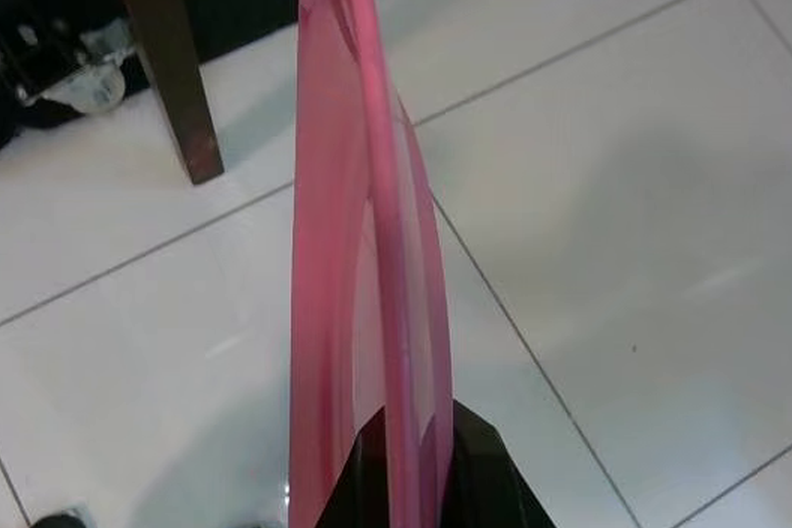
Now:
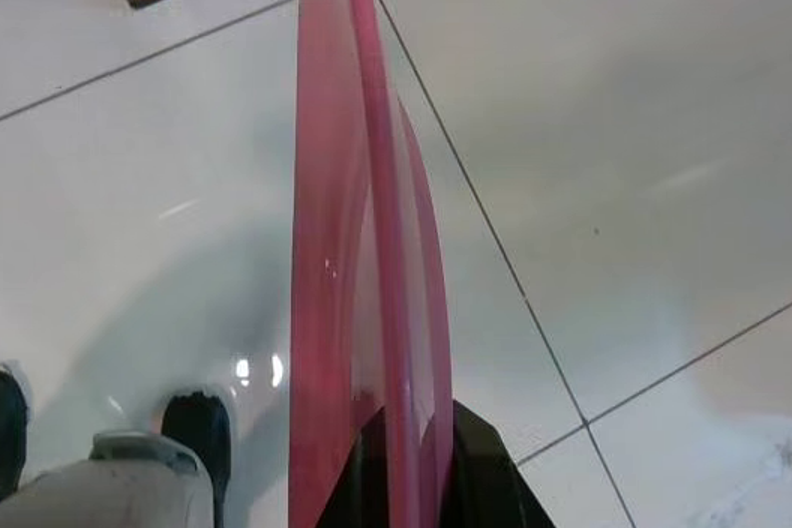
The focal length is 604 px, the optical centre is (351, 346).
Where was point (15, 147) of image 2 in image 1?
[90, 309]
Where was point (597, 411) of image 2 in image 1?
out of view
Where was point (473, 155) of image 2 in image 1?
[505, 286]
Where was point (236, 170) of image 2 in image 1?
[286, 315]
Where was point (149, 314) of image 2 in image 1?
[208, 453]
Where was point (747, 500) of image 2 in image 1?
out of view
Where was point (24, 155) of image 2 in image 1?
[98, 315]
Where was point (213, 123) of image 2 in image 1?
[264, 275]
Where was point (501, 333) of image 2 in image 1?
[551, 454]
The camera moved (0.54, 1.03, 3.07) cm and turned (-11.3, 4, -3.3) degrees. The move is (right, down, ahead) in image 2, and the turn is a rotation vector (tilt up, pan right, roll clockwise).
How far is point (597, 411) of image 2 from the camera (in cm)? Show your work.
Match in image 1: out of view, so can't triangulate
Depth by eye ~ 70.2 cm
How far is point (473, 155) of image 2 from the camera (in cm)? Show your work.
Match in image 1: (505, 286)
Lens distortion: small
With the camera's turn undone = (505, 286) rotated by (11.3, -4, 3.3) degrees = (472, 172)
Parallax in y = 172 - 155 = 17 px
Pixels from centre = 172 - 346 = -174 px
Depth = (focal length * move down - pixels from centre * move ahead) / parallax = (604 * 1.03 - (-174) * 3.07) / 17 = (622.12 - (-534.18)) / 17 = 1156.3 / 17 = 68.0 cm
